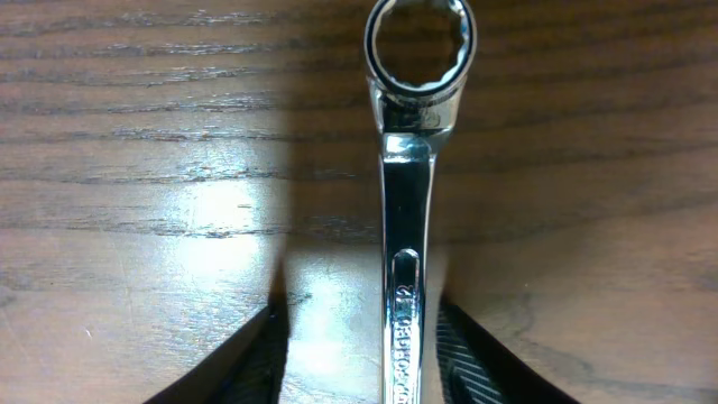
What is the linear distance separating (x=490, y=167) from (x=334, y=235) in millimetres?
38

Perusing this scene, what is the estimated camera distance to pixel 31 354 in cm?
10.2

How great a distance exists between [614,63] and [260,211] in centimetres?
7.9

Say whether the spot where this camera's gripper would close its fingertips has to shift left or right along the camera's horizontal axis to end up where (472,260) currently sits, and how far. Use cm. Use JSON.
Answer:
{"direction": "right", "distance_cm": 2.9}

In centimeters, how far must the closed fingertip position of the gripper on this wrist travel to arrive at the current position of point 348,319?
0.4

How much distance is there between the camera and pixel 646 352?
0.101m

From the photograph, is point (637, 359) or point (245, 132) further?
point (637, 359)

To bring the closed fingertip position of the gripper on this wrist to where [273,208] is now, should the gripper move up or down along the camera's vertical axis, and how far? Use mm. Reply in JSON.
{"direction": "up", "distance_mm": 33}

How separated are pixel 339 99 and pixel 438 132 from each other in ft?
0.069

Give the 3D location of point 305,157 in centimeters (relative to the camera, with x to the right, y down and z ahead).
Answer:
(-1.1, -0.9, 7.9)

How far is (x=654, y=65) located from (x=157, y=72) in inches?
3.86

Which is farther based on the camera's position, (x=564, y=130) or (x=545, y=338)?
(x=545, y=338)

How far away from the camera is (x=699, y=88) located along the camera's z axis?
0.072 m

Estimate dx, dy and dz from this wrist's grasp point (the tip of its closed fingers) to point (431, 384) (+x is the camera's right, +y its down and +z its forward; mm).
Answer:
(22, 19, 11)

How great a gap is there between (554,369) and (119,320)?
12.2 centimetres

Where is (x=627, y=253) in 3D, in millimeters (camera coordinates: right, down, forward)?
(66, 13, 88)

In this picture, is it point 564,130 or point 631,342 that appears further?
point 631,342

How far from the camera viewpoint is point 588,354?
10.1 centimetres

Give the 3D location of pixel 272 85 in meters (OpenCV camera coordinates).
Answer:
(-0.017, -0.023, 0.073)

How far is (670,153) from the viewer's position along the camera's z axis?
0.255 ft

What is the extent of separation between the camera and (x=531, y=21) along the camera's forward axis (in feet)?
0.223

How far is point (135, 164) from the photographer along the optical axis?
7.9 cm

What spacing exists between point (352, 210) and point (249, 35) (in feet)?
0.136

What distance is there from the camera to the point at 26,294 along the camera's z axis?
0.094 metres

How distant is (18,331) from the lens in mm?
99
